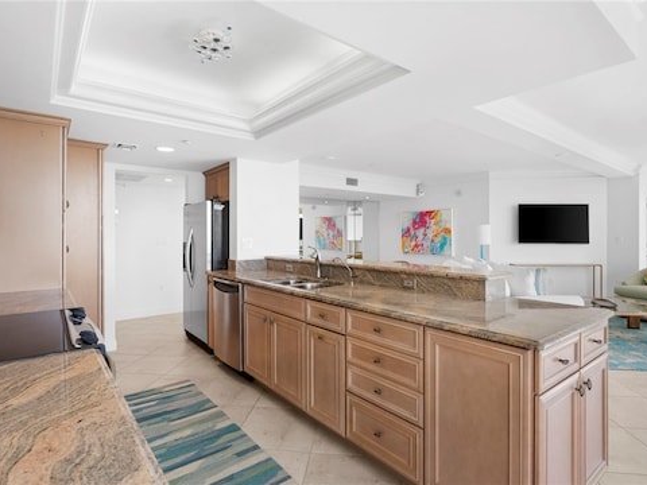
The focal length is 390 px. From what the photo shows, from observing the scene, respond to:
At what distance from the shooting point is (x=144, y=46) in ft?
7.22

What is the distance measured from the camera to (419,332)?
1805 mm

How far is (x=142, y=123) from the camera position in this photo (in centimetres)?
281

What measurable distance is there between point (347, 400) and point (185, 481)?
943 mm

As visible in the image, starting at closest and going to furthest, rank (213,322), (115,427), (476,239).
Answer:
(115,427)
(213,322)
(476,239)

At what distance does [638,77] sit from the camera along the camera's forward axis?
2893 millimetres

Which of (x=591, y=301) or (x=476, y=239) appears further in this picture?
(x=476, y=239)

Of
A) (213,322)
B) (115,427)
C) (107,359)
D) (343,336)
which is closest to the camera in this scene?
(115,427)

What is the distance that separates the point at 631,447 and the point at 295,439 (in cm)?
201

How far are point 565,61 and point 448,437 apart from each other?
1.78m

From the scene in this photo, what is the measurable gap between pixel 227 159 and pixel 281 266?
1.25 meters

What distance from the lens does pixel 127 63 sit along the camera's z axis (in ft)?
7.90

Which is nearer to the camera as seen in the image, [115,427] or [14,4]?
[115,427]

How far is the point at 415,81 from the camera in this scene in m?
2.07

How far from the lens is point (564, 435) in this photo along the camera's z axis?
1.60 m

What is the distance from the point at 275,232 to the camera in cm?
434

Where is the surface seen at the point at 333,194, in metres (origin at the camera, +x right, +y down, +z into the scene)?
(0.19, -0.92, 7.41)

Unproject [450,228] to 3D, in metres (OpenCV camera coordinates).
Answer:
(2.42, -0.27, 7.41)

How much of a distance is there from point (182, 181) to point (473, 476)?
537cm

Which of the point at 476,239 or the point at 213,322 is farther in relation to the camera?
the point at 476,239

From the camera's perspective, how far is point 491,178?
6.87 meters

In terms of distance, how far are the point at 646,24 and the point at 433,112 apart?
1197mm

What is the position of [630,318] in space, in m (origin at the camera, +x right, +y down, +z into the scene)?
(4.06, 1.01, 5.18)
